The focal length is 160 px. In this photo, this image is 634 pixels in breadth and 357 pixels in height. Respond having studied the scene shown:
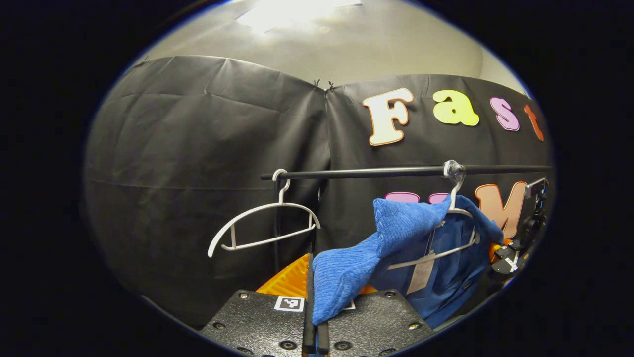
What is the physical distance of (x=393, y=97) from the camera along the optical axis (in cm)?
63.1

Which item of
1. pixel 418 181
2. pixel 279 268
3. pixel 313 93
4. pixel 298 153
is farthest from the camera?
pixel 313 93

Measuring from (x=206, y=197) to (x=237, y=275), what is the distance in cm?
33.6

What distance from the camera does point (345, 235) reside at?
722 mm

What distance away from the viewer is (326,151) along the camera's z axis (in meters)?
0.84

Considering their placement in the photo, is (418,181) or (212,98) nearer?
(212,98)

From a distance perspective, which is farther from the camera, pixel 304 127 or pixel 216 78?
pixel 304 127

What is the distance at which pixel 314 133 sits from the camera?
797 millimetres

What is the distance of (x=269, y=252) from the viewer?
535 millimetres

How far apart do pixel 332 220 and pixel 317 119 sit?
2.078ft

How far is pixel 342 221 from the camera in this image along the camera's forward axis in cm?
74.8

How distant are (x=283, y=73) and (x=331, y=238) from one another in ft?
3.52

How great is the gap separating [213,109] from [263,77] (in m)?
0.36

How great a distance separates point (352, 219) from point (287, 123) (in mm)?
596

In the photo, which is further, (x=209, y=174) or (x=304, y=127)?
(x=304, y=127)

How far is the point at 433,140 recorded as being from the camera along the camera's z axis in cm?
51.7

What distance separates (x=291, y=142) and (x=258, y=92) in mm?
319

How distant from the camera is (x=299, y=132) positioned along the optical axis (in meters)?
0.72

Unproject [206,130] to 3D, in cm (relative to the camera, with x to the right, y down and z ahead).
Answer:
(-36.7, -19.0, 40.7)

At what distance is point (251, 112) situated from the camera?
0.54 m

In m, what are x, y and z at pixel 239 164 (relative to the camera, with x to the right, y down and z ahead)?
(-0.263, -0.061, 0.489)

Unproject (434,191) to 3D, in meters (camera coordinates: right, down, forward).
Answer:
(0.467, 0.047, 0.503)

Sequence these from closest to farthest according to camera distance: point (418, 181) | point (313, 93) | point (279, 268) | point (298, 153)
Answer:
point (279, 268), point (418, 181), point (298, 153), point (313, 93)
